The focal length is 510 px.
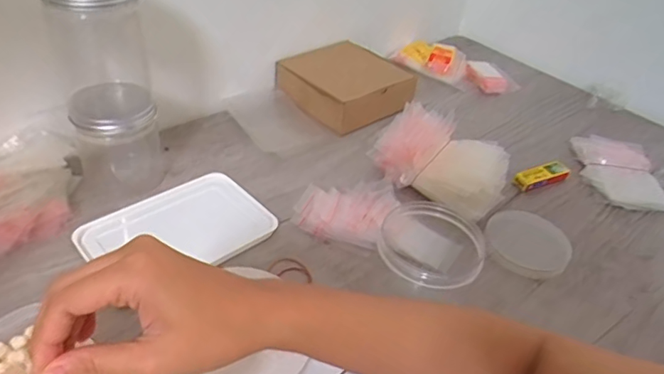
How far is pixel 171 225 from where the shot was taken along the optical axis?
588 mm

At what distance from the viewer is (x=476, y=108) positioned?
973mm

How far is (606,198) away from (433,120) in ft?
0.91

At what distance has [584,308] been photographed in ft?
1.88

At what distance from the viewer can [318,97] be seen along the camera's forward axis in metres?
0.77

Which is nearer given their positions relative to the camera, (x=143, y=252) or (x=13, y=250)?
(x=143, y=252)

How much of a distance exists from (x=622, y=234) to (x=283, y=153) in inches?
18.51

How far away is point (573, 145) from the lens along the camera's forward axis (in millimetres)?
825

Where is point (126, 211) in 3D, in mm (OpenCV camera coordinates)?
(-234, 28, 585)

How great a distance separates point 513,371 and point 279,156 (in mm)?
448

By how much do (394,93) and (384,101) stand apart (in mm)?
19

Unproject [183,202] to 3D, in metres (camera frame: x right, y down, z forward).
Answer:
(-0.176, 0.019, 0.609)

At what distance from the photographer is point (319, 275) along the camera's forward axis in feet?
1.82

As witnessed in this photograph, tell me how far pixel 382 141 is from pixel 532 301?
26.4 centimetres

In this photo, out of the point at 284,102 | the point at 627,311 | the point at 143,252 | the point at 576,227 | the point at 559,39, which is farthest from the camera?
the point at 559,39

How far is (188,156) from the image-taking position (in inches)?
27.13

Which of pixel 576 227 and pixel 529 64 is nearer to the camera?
pixel 576 227

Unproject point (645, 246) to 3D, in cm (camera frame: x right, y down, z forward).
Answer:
(41.1, 7.8, 67.3)

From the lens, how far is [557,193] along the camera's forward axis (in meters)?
0.74

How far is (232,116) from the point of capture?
0.77m

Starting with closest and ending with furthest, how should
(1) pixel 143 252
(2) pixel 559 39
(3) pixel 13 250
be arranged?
(1) pixel 143 252 → (3) pixel 13 250 → (2) pixel 559 39

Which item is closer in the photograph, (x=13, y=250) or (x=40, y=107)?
(x=13, y=250)

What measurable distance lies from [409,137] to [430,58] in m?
0.37
